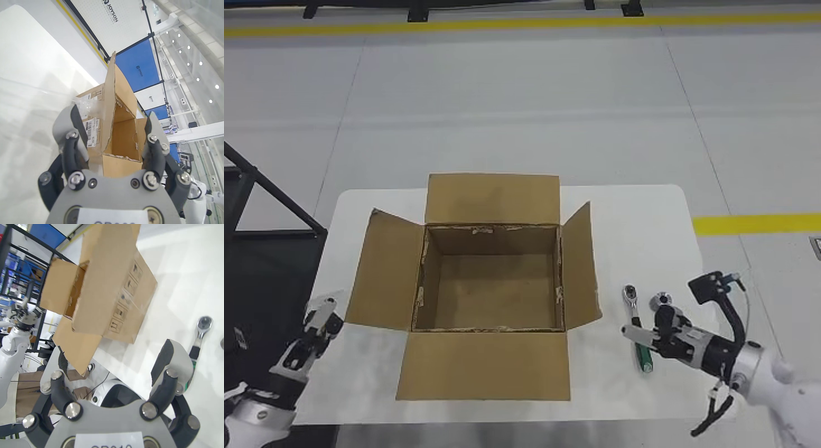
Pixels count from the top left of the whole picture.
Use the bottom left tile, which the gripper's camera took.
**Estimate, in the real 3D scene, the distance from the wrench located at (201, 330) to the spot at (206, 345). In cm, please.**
4.1 cm

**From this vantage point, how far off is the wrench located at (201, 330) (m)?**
0.243 m

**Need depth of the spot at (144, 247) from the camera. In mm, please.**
410 mm

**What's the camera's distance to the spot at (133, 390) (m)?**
0.353 m

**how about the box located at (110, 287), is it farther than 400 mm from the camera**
nope

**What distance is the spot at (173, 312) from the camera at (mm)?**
305 mm

